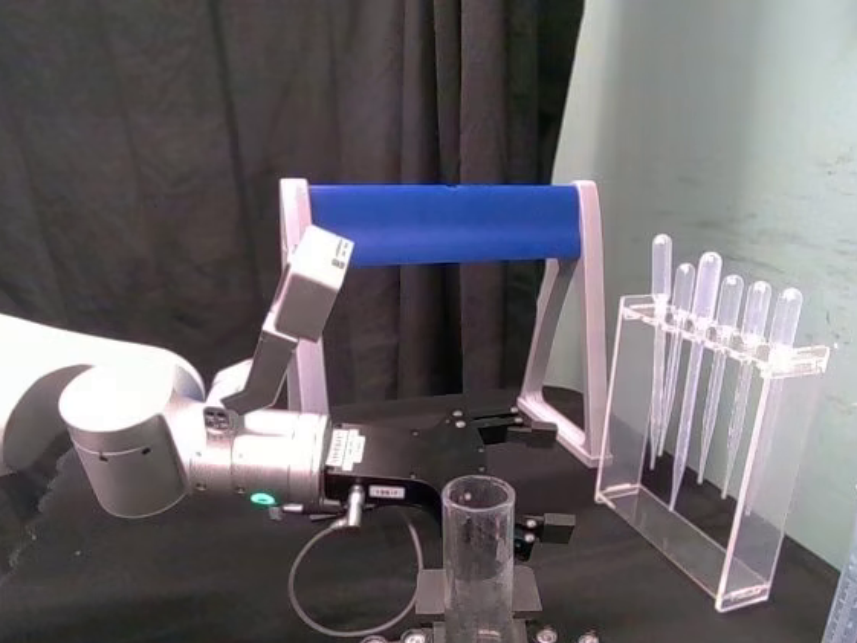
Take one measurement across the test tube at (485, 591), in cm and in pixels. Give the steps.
True size ≈ 1.6 cm
Opposite edges: (447, 593), (513, 591)
Apparent size = √((513 − 447)² + (593 − 591)²) = 66 px
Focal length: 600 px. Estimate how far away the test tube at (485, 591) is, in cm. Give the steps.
Distance from the camera = focal length × true size ÷ apparent size = 600 × 1.6 ÷ 66 = 14.5 cm
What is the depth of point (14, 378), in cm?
35.3
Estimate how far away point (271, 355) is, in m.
0.304
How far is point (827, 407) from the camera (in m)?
0.778
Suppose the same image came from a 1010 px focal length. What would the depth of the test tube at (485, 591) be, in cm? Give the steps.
Distance from the camera = focal length × true size ÷ apparent size = 1010 × 1.6 ÷ 66 = 24.5 cm
